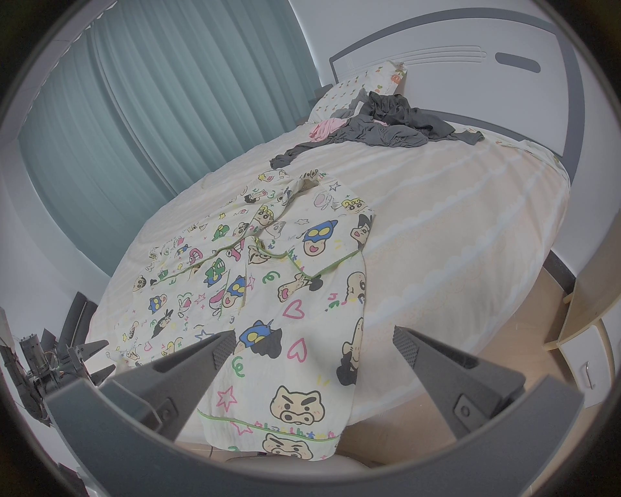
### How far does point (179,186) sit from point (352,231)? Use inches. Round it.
about 69 in

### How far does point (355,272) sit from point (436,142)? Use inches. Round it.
about 18 in

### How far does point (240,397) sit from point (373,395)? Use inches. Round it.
about 5 in

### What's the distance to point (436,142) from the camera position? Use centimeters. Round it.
about 34 cm

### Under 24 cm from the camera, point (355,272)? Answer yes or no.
yes

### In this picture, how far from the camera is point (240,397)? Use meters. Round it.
about 0.13 m

